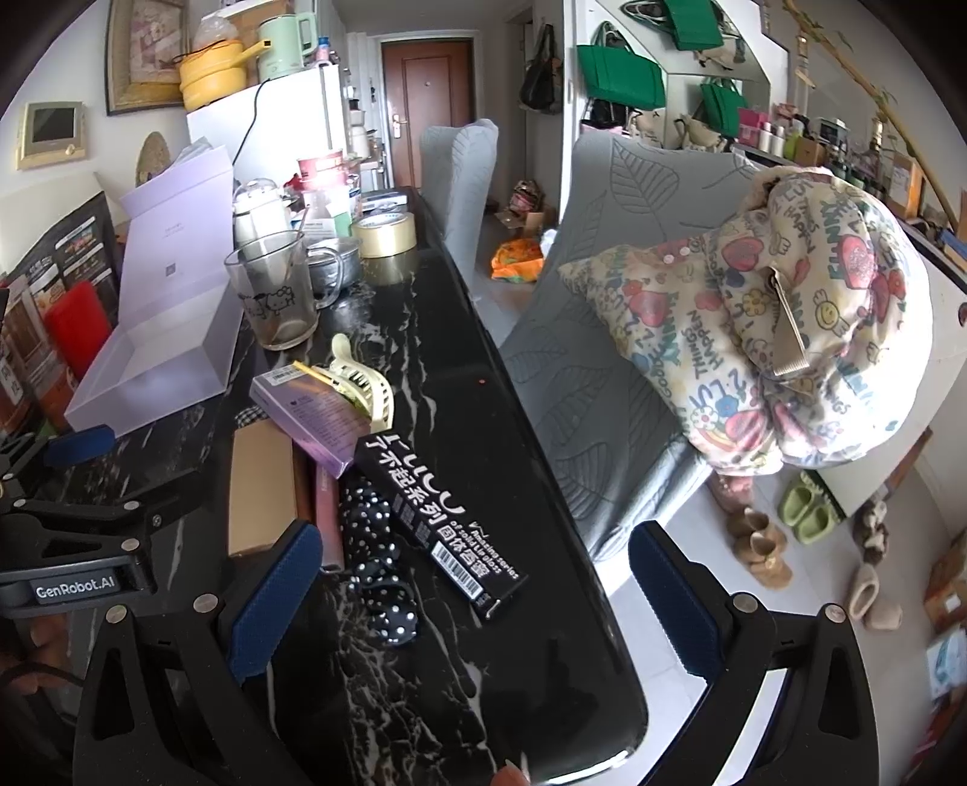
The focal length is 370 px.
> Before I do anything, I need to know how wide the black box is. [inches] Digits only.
1.1
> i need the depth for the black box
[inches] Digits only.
7.1
